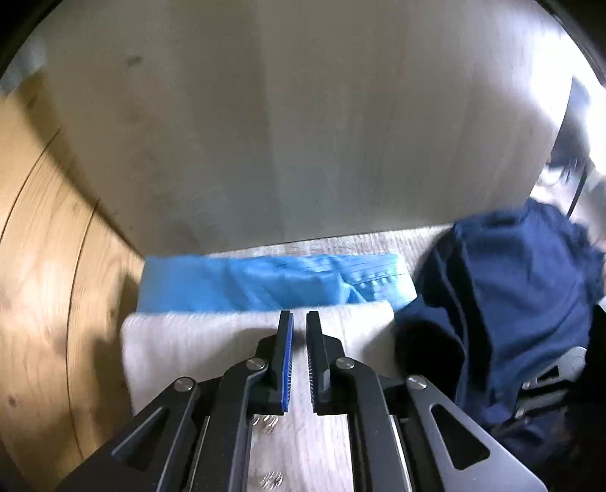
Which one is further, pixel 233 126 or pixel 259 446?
pixel 233 126

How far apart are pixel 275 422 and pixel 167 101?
25.7cm

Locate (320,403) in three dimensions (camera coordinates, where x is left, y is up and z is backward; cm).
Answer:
(-0.7, -5.1, -6.8)

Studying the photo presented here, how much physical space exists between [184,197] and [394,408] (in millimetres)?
243

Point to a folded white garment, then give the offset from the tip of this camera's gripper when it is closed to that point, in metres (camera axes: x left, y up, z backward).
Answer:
[189,341], offset (0.080, -0.027, -0.016)

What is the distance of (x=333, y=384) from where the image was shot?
0.076 meters

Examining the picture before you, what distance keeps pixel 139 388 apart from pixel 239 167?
0.211 m

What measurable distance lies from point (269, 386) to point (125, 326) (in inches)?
5.70

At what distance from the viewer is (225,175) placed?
0.680ft

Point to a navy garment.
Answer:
(523, 295)

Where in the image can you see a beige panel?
(303, 133)

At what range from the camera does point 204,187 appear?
21.2 centimetres

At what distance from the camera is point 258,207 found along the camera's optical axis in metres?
0.245

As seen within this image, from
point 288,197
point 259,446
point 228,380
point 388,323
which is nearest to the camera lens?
point 228,380

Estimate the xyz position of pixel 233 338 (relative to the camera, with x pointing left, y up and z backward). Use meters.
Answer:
(0.047, -0.058, -0.151)

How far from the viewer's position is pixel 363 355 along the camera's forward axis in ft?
0.506

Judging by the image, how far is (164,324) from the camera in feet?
0.486

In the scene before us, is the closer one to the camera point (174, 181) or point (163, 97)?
point (163, 97)

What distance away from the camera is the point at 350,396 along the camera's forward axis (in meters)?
0.067

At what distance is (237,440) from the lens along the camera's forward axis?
0.145 ft
